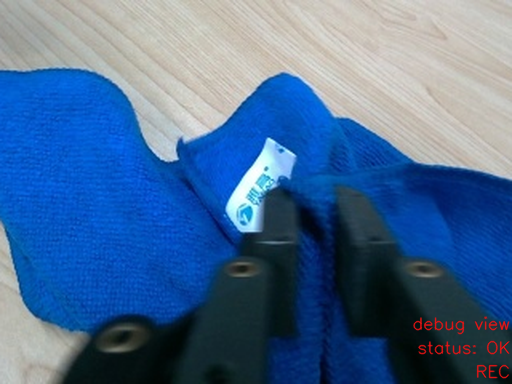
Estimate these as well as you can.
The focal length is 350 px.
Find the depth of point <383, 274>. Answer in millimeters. 72
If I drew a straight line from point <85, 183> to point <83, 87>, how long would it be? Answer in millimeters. 36
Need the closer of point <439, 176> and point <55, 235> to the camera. point <55, 235>
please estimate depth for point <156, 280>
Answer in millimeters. 105
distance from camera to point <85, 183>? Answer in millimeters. 113
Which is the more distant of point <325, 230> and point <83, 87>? point <83, 87>
